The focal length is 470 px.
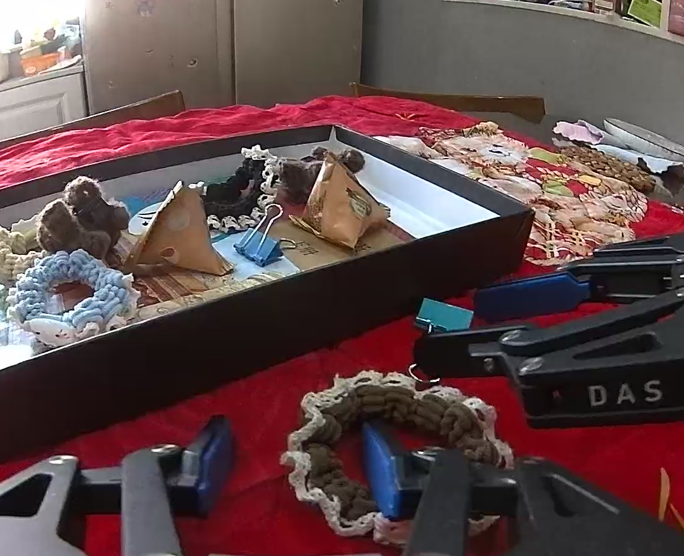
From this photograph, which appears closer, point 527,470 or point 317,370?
point 527,470

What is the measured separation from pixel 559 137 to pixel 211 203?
683 millimetres

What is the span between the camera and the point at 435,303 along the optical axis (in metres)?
0.228

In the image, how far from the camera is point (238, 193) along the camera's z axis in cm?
32.3

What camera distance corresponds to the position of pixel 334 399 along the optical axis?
156 millimetres

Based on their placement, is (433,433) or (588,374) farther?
(433,433)

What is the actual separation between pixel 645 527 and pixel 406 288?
0.549 ft

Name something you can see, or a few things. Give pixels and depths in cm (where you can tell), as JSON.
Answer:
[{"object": "teal binder clip", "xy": [444, 316], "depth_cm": 22.3}, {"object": "blue binder clip", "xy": [261, 243], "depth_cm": 26.5}, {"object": "black box", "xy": [175, 357], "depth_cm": 16.3}, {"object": "light blue scrunchie", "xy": [74, 293]}]

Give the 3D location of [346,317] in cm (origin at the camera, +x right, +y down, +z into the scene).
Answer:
(0.2, 1.7, 20.7)

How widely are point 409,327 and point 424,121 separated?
0.455m

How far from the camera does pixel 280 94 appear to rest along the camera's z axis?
4.795ft

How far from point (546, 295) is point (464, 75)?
125.4 centimetres

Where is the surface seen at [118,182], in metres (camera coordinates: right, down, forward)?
(-0.163, -0.073, 0.317)

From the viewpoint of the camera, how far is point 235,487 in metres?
0.142

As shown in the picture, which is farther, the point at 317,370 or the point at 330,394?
the point at 317,370

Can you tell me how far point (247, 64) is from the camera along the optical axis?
1.359 m

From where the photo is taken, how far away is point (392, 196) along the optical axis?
360 mm

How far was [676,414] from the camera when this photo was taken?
0.096 m
